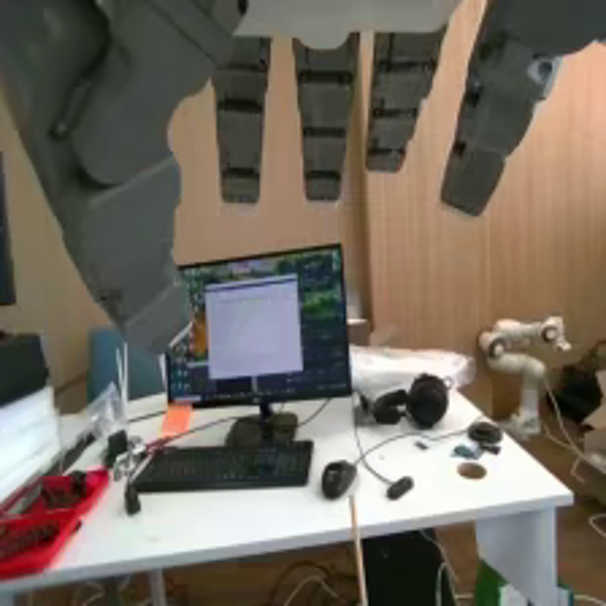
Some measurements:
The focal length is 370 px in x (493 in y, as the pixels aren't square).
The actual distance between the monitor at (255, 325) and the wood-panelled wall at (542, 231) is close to 100 in.
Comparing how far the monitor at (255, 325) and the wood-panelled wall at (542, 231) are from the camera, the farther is the wood-panelled wall.
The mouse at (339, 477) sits 32 in from the camera.
